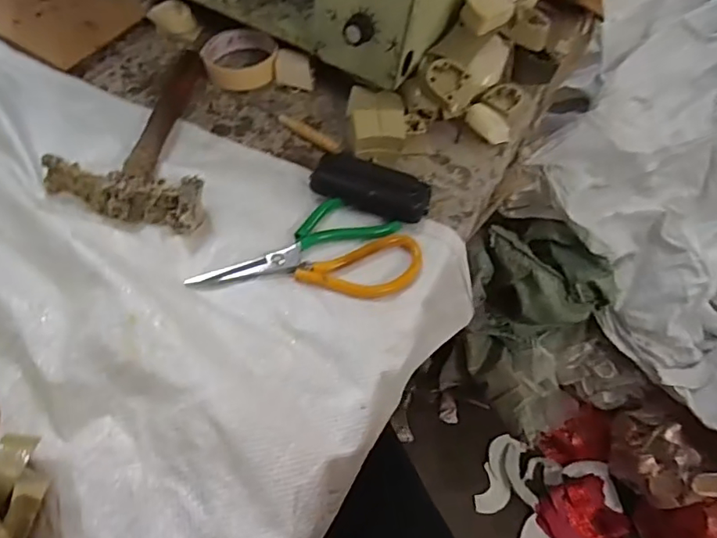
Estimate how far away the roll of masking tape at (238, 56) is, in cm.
58.3
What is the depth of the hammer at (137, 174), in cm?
50.1
